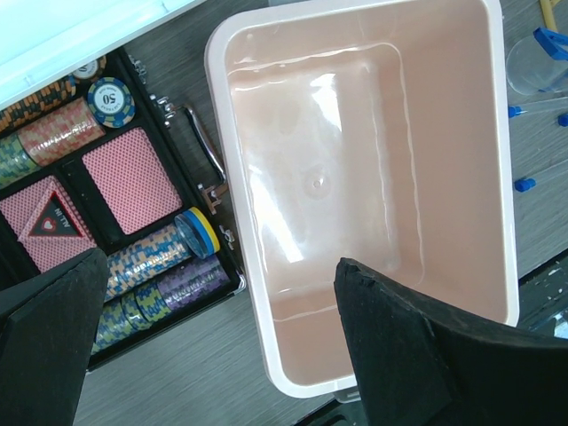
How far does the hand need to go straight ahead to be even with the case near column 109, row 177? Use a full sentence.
To be level with the case near column 109, row 177, the gripper must still advance 18.9 centimeters.
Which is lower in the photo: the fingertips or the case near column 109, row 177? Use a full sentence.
The fingertips are lower in the photo.
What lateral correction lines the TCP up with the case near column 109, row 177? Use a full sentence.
The horizontal offset in the image from the tool tip to the case near column 109, row 177 is 11.3 centimeters to the left.
